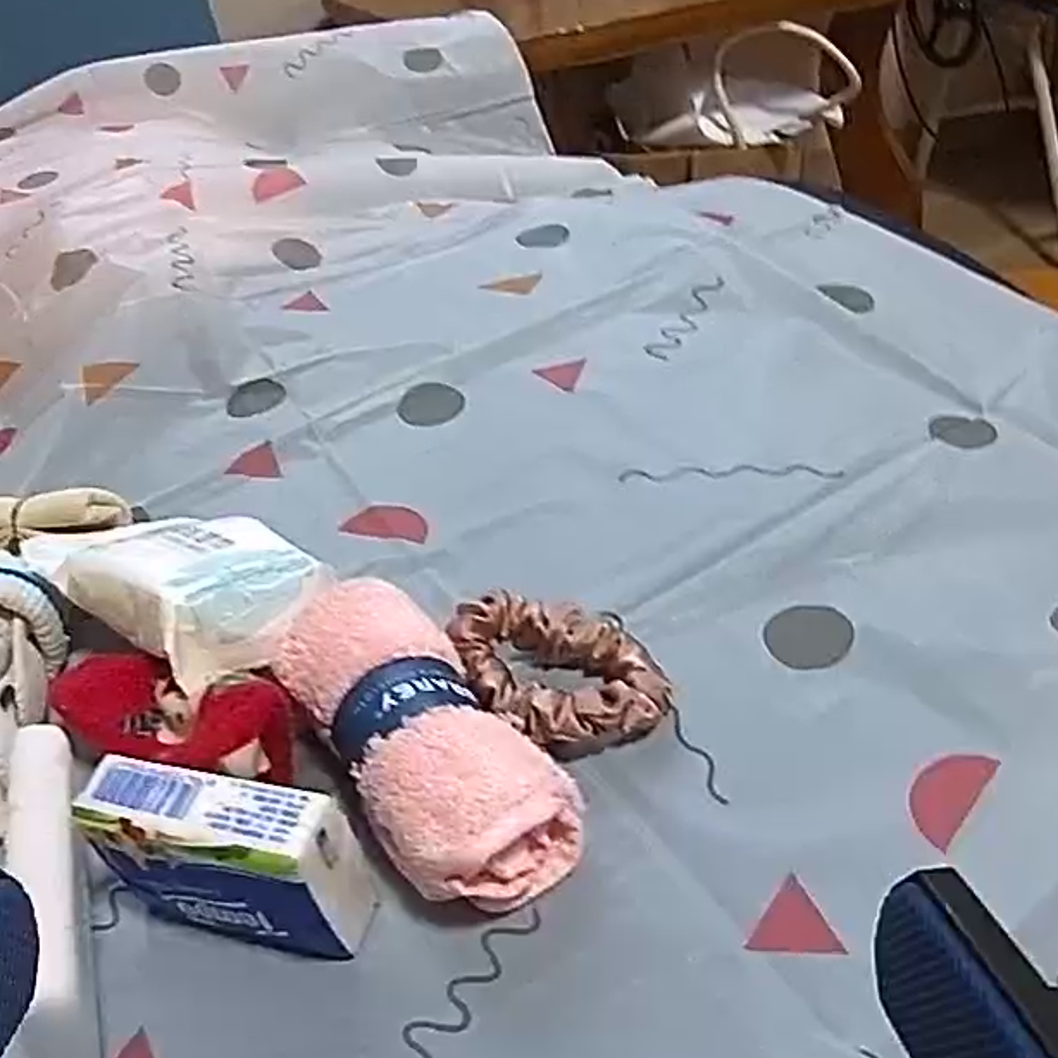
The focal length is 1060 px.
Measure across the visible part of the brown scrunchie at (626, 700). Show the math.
Physical size ~ 7.3 cm
Edge pixels: (467, 603), (647, 733)
Apparent size = sqrt((647 - 467)**2 + (733 - 603)**2) = 222 px
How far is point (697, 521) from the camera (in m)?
0.398
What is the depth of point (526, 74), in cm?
80.6
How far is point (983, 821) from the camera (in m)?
0.277
